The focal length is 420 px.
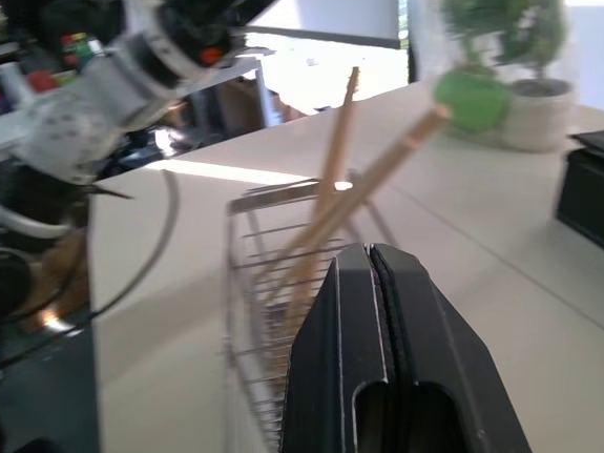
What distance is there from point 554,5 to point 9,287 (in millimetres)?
668

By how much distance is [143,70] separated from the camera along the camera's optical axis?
0.273 m

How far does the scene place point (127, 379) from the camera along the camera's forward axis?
367mm

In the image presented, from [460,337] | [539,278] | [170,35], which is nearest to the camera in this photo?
[460,337]

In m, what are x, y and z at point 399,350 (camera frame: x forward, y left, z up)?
(0.062, -0.015, -0.019)

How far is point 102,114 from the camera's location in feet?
0.943

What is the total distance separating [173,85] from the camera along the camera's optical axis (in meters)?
0.281

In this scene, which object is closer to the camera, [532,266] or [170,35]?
[170,35]

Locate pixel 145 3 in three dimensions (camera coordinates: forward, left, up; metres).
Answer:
(0.261, 0.099, 0.142)

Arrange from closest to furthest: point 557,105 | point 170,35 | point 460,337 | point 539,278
point 460,337 → point 170,35 → point 539,278 → point 557,105

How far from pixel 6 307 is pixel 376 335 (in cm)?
33.1

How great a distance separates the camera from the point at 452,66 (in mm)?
586

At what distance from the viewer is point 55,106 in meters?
0.282

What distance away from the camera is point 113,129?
0.966 feet

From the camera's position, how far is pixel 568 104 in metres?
0.572

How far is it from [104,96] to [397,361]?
0.950 ft

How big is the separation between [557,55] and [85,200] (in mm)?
608

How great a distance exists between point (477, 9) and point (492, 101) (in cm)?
12.6

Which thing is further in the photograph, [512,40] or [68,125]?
[512,40]

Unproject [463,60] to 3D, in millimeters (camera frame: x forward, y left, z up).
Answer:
(568, -225, 231)

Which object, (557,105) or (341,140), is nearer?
(341,140)

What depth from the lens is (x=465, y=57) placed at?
1.853 feet

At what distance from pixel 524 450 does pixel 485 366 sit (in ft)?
0.040
